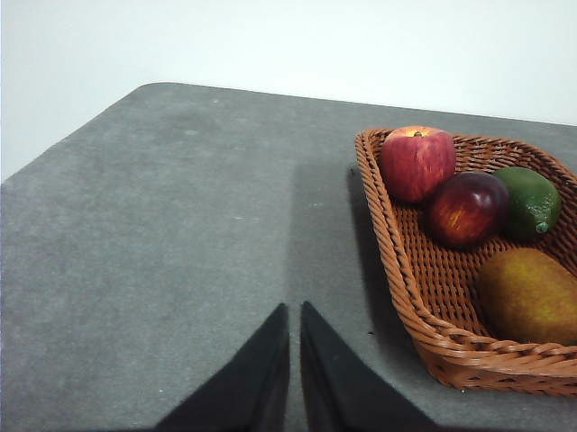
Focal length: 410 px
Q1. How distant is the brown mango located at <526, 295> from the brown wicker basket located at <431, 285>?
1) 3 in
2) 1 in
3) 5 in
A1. 1)

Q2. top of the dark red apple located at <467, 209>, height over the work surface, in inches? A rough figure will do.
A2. 3 in

